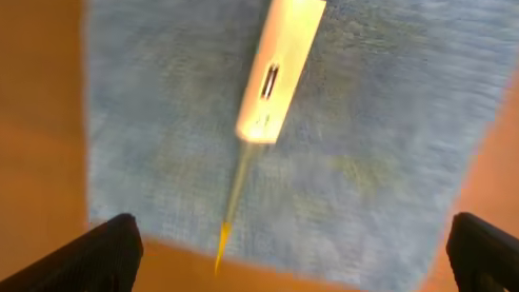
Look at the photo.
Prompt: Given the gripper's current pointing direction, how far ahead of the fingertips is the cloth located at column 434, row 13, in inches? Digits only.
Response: 6.7

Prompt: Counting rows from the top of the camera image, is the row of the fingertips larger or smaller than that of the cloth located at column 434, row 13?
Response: larger

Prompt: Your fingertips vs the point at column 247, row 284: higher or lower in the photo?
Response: higher

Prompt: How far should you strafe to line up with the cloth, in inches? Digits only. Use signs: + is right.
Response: +3.5

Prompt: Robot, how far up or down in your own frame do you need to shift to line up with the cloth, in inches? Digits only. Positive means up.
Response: +1.2

